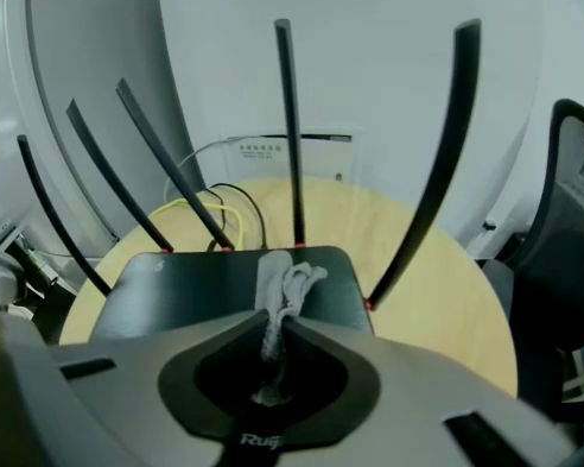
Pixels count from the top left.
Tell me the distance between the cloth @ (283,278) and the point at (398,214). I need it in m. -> 0.257
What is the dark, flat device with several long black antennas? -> The device appears to be a wireless router.
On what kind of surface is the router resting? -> The router is resting on a round table with a light wood-coloured top.
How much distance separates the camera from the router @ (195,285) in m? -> 0.150
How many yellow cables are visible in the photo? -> There is one yellow cable visible.
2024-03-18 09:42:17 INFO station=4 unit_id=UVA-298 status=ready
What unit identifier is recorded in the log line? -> UVA-298
